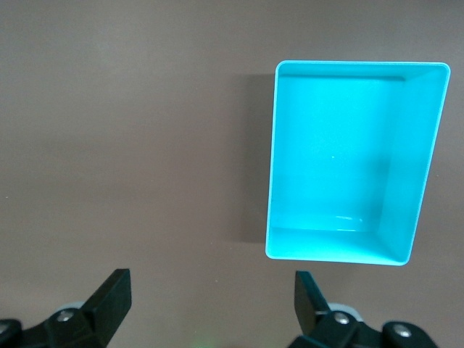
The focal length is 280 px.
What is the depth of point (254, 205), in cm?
56.7
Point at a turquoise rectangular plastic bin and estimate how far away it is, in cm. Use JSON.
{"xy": [355, 130], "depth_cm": 51.2}
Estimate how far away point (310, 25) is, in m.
0.473
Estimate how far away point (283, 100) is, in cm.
50.6
